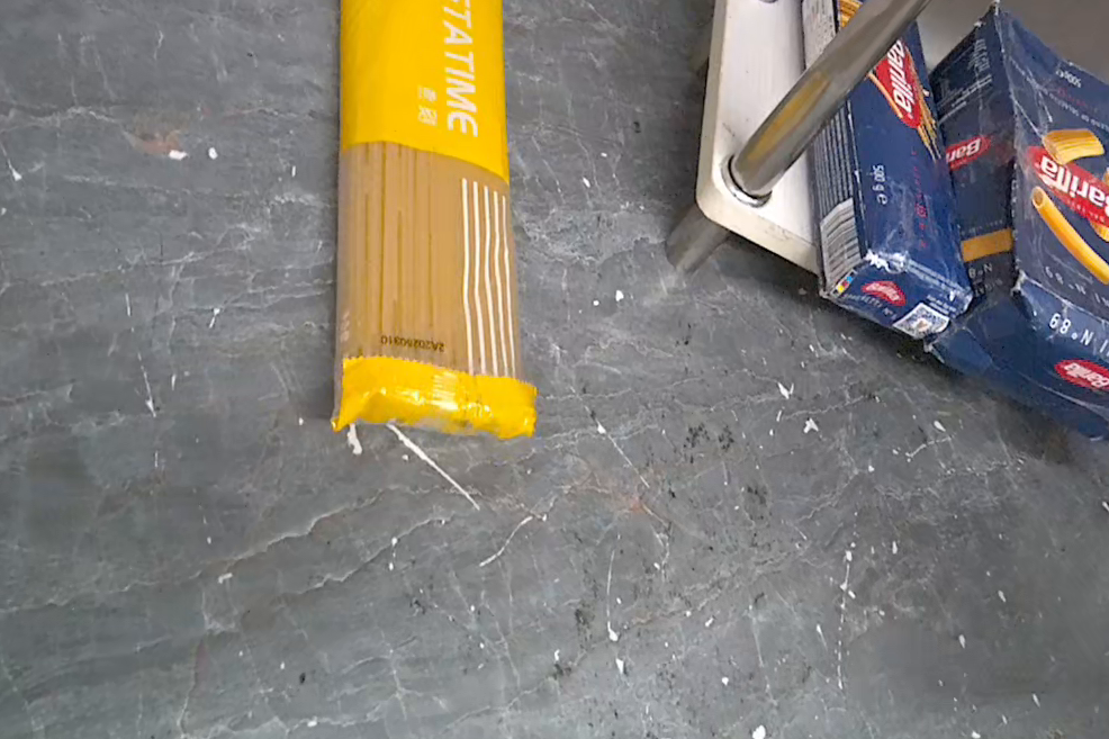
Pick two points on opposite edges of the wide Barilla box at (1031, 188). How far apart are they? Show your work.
Real span: about 23.2 cm
Endpoints: (987, 13), (1094, 435)
Span in pixels = sqrt((1094 - 987)^2 + (435 - 13)^2) = 435 px
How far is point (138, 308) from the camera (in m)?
0.299
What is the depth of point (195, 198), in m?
0.326
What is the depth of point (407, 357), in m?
0.309
